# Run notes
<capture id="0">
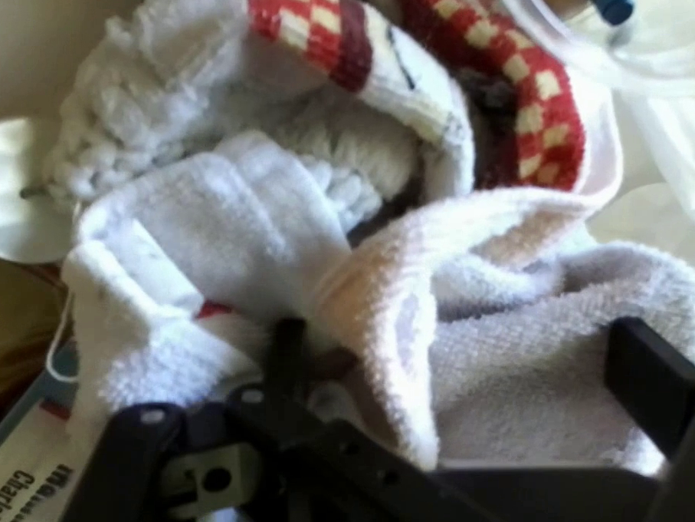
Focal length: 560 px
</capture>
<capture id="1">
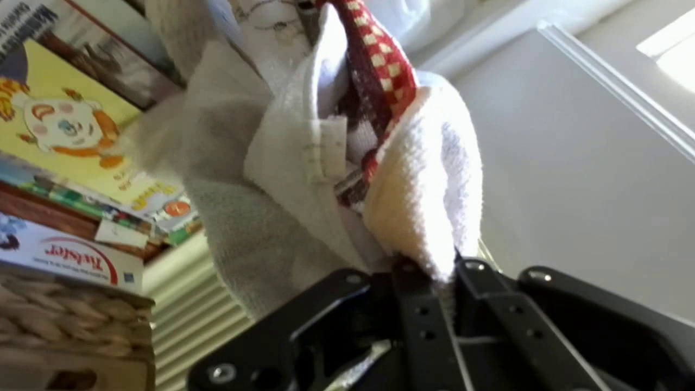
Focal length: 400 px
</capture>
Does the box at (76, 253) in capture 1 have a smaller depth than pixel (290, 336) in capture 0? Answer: No.
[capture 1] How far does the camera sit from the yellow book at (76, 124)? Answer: 33.6 cm.
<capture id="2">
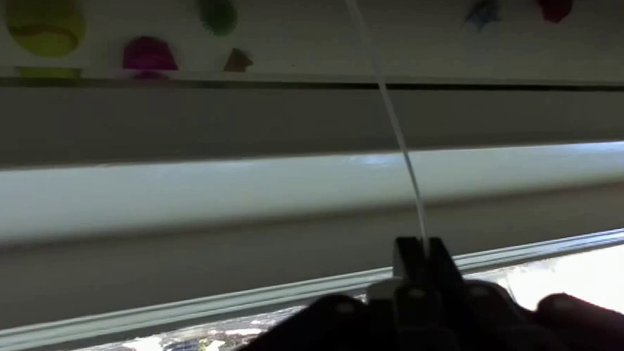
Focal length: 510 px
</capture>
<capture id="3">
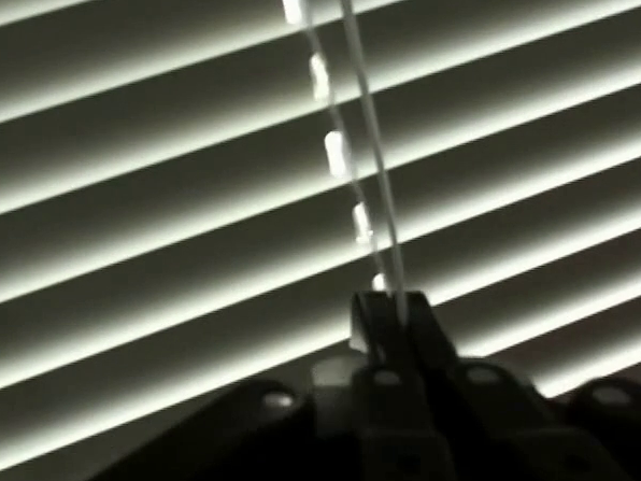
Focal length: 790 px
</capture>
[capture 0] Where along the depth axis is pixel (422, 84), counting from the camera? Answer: 12.7 cm.
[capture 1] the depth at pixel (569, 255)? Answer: 29.9 cm.
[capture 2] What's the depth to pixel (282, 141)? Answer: 30.9 cm.
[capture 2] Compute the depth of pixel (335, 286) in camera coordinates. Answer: 37.3 cm.
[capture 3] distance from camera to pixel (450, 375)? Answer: 13.0 cm.
